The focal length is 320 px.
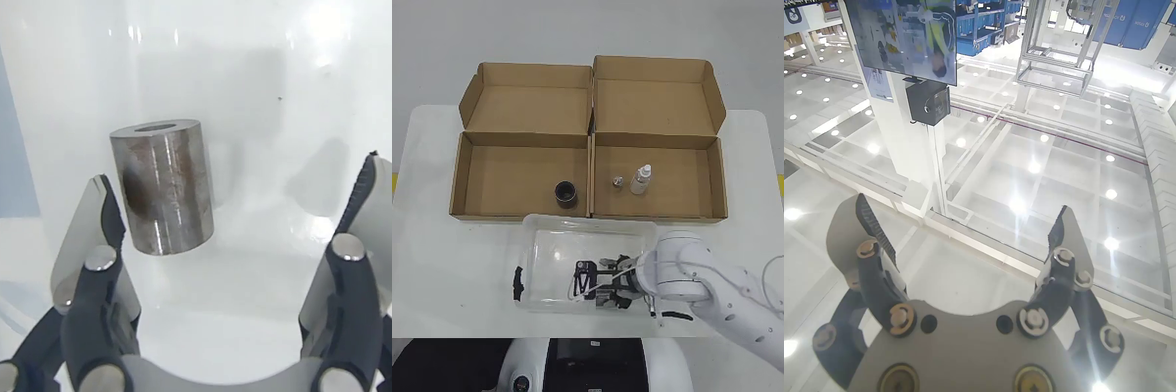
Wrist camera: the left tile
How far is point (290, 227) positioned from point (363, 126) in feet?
0.20

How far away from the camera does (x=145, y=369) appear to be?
2.60 inches

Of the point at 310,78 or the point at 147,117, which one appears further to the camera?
the point at 147,117

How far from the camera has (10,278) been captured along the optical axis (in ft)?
0.72

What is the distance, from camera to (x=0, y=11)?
0.15 m

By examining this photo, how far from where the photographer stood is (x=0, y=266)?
8.57 inches

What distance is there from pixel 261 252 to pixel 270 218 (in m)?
0.02

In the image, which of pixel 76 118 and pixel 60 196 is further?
pixel 60 196

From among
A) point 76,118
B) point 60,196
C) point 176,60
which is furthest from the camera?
point 60,196

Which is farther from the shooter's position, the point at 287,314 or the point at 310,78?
the point at 287,314

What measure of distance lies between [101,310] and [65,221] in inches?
4.80

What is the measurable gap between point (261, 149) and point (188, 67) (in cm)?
4.9

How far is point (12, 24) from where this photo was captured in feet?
0.50

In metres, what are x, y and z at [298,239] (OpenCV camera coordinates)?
(0.051, 0.022, 0.157)

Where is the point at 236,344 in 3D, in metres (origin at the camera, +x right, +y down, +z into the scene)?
(0.023, 0.088, 0.191)

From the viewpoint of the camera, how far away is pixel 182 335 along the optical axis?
0.20 m

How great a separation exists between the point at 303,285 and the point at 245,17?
0.439ft

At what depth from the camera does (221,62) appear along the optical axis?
5.31 inches

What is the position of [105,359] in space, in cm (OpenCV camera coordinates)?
(-1.9, 3.3, 6.9)

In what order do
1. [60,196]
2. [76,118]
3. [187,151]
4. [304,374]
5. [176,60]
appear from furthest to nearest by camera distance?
[60,196]
[76,118]
[176,60]
[187,151]
[304,374]

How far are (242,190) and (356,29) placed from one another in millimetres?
87

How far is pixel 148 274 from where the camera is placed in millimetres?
188

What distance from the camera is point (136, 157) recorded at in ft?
0.39
